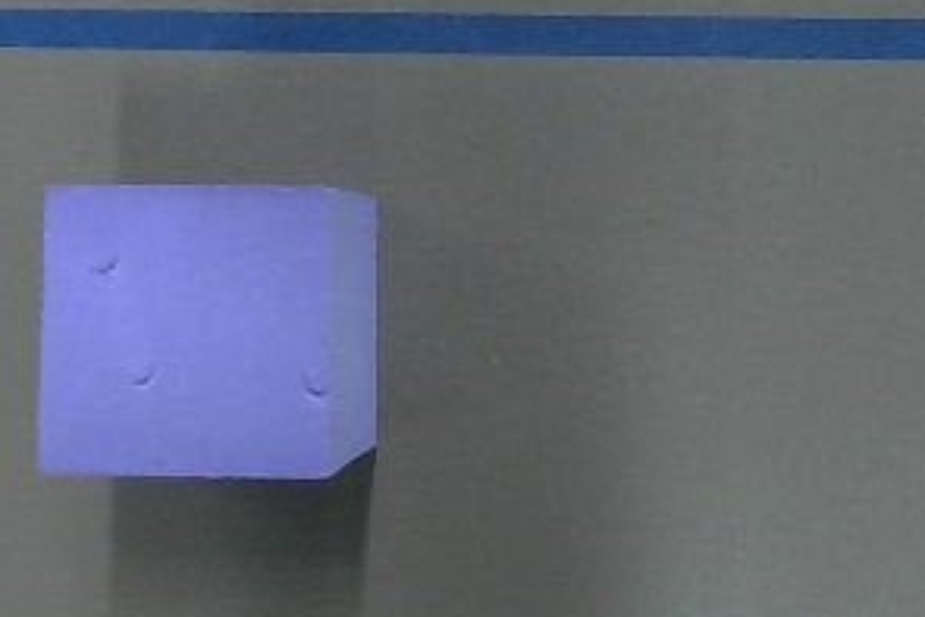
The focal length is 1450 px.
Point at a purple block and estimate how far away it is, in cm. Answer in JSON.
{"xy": [205, 311], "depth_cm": 29.8}
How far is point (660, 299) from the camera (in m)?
0.351
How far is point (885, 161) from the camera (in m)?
0.348
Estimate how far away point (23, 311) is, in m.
0.364
